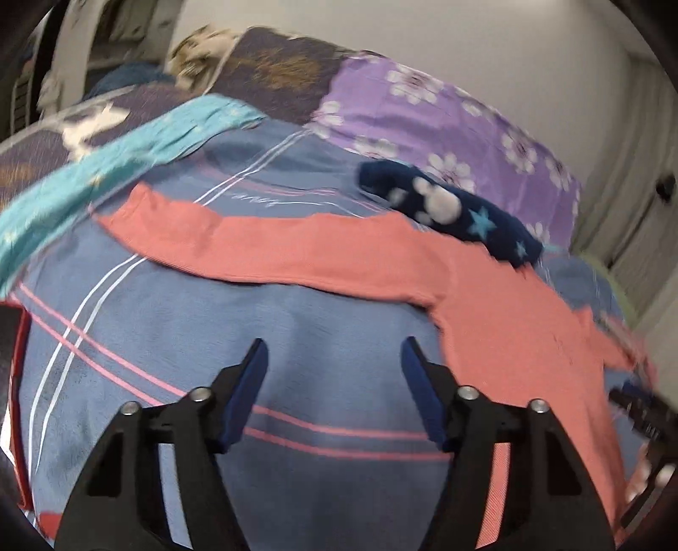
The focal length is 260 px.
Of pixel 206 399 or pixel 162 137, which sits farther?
pixel 162 137

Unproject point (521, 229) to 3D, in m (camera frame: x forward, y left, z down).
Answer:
(0.385, -0.339, -0.084)

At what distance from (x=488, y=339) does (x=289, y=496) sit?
8.38 inches

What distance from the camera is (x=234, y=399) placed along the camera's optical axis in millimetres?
74

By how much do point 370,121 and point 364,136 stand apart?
81mm

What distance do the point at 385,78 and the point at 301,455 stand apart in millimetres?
1200

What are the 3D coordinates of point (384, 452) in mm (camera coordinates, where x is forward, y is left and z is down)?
(121, -28, 99)

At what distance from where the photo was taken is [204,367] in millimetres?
141

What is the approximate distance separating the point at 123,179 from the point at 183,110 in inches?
11.53

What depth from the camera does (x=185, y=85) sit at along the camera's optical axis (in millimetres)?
718

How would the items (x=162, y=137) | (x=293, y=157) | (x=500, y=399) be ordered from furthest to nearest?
(x=293, y=157), (x=162, y=137), (x=500, y=399)

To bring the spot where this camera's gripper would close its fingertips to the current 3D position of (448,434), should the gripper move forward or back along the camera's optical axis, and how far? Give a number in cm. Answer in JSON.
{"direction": "back", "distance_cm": 6.9}

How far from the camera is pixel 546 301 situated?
1.121 ft

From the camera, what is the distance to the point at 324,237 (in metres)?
0.266

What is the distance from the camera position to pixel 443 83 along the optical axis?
33.26 inches

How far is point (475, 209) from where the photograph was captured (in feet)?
1.289

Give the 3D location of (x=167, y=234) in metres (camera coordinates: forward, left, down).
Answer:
(0.217, 0.166, -0.041)

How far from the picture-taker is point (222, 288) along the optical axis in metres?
0.196

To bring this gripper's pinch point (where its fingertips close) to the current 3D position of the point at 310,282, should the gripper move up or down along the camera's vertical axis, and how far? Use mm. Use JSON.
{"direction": "up", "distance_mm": 30}

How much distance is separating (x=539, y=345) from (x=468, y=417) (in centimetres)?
27.7

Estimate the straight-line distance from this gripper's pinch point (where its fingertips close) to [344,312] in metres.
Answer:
0.068

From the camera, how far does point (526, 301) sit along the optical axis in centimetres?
31.0

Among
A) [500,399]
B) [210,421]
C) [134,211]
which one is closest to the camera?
[210,421]

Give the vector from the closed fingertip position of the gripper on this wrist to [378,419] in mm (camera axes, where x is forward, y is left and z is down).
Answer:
(6, -25, 50)

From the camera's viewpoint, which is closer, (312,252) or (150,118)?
(312,252)

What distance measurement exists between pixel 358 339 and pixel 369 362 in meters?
0.020
